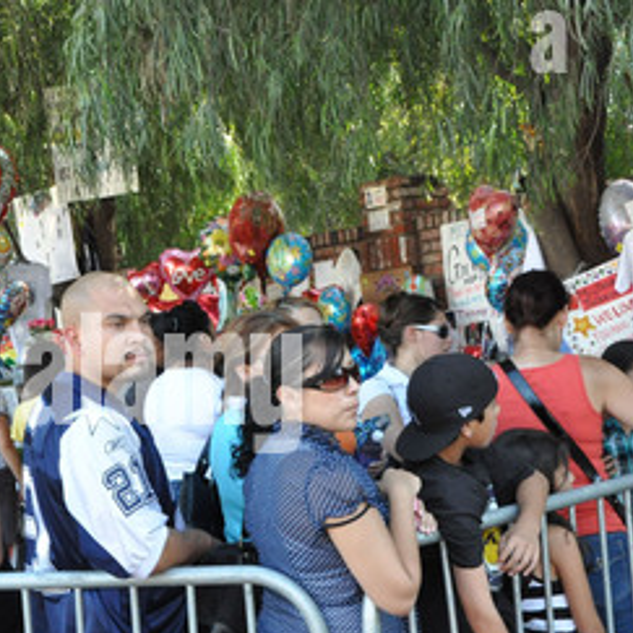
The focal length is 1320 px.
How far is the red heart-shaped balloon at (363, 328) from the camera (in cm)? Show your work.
Endpoints: (367, 302), (365, 354)
Real size ≈ 33.5 cm
Size in the image = sqrt((367 - 365)^2 + (354 - 302)^2) = 52 px
Distance from the camera = focal length * real size / size in the image = 1320 * 33.5 / 52 = 850.4 cm
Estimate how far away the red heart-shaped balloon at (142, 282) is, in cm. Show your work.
Endpoints: (135, 269), (150, 302)
Real size ≈ 25.9 cm
Size in the image = sqrt((150 - 135)^2 + (302 - 269)^2) = 36 px
Distance from the camera = focal length * real size / size in the image = 1320 * 25.9 / 36 = 949.7 cm
